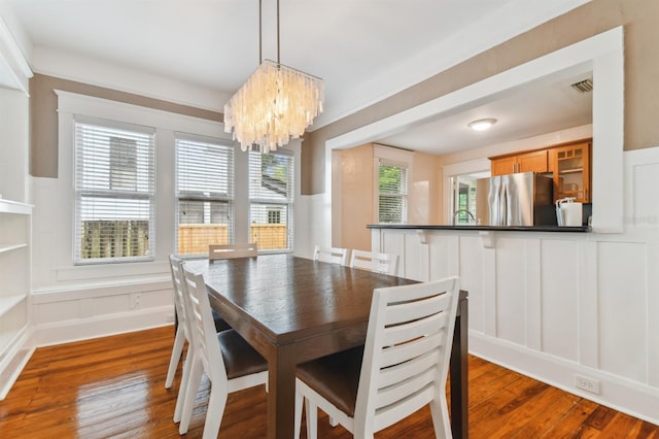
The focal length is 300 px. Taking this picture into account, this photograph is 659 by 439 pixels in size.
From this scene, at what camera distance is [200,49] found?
285cm

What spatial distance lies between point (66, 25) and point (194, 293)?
275 cm

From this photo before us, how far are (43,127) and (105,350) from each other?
2154mm

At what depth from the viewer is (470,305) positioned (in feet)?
8.64

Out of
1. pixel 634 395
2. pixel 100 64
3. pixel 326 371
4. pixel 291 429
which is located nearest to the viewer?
pixel 291 429

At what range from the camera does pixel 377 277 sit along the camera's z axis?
185 centimetres

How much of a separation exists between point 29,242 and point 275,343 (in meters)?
2.85

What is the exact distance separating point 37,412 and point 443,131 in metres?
5.04

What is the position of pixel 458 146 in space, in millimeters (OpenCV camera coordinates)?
(2324, -1305, 5480)

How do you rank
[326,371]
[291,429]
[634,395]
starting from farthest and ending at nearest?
[634,395]
[326,371]
[291,429]

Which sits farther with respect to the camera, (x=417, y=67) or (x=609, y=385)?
(x=417, y=67)

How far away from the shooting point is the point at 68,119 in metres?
2.96

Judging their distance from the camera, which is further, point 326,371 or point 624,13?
point 624,13

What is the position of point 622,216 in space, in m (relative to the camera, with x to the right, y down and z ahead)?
(1.68, -0.01, 1.75)

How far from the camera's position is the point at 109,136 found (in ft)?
10.5

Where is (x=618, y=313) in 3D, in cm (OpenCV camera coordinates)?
(171, 56, 181)

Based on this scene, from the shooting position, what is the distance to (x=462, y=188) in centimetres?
616

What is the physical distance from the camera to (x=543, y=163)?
14.9ft

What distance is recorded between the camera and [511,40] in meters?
2.19

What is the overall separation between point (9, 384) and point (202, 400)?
1.35 m

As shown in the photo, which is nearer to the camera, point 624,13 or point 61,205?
point 624,13

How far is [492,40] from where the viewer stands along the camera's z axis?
2281mm

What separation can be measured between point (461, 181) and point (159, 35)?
549cm
